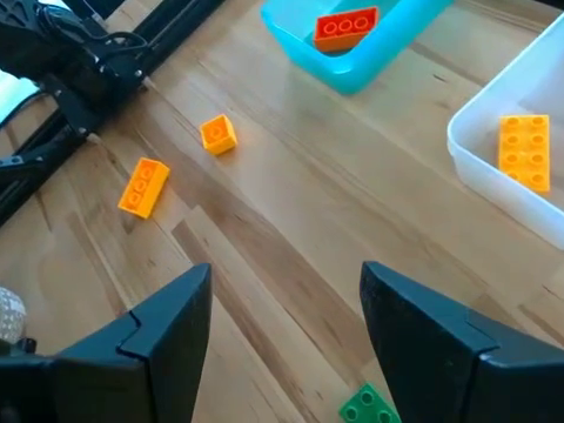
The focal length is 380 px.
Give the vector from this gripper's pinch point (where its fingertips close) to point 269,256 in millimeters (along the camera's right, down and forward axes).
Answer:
(-15, 24, 254)

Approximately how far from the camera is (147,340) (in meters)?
0.06

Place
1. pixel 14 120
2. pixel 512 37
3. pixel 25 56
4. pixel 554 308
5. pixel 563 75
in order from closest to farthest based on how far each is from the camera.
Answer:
pixel 554 308, pixel 563 75, pixel 512 37, pixel 25 56, pixel 14 120

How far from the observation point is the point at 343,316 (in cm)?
32.4

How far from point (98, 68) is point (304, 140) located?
0.29 metres

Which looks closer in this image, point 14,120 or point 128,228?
point 128,228

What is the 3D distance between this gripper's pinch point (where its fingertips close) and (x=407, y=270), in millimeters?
235

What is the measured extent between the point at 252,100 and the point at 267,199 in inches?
5.07

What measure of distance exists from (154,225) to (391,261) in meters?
0.26

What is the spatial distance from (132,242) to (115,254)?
25 millimetres

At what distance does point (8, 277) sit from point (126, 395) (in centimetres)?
54.3

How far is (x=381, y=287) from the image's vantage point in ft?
0.30

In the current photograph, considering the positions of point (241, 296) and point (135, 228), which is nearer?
point (241, 296)

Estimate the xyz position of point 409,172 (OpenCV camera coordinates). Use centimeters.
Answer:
(11.3, -3.5, 35.0)

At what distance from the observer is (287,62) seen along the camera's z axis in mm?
442

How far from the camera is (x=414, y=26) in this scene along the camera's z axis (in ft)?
1.25

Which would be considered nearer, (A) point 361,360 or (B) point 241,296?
(A) point 361,360

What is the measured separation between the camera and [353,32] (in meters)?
0.40

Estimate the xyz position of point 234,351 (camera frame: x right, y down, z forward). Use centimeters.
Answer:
(-4.3, 12.7, 34.2)

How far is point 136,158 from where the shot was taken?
46.9 centimetres

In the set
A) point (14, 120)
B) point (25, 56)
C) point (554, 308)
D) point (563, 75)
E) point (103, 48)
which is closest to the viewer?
point (554, 308)

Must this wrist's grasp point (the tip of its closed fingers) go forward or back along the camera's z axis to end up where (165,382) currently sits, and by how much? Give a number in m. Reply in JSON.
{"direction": "back", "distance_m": 0.043}

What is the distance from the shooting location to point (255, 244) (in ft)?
1.22

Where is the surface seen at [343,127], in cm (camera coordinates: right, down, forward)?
(6.1, -8.4, 38.8)

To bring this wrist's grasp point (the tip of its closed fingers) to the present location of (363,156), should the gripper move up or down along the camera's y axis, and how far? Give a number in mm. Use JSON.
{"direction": "up", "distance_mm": 71}

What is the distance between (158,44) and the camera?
1.677 ft

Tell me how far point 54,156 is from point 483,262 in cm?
52.3
